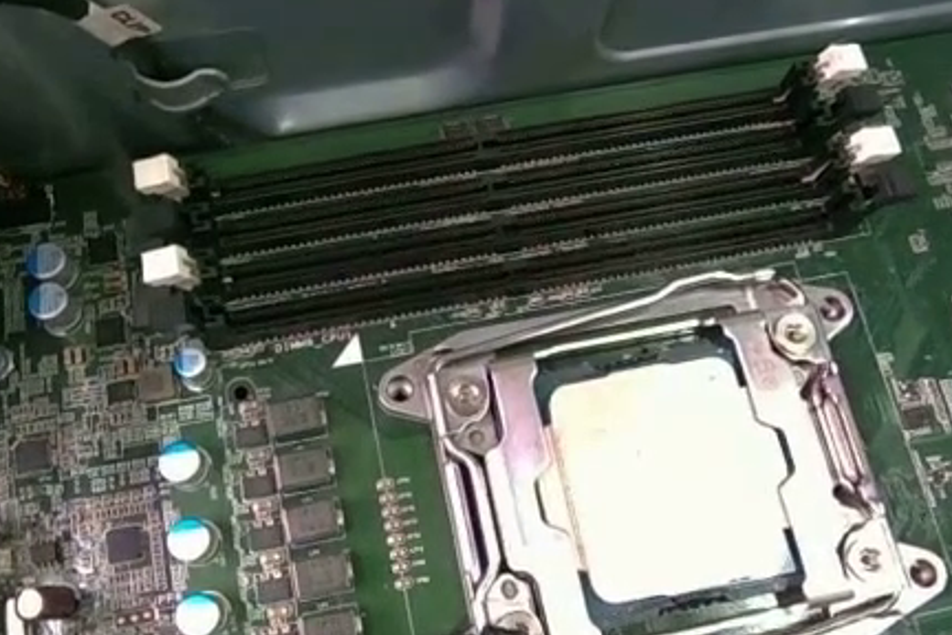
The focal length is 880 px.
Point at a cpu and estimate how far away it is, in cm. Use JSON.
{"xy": [675, 470], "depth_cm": 16.8}
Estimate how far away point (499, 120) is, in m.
0.198
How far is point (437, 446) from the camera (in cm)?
17.4
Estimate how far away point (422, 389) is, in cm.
17.9
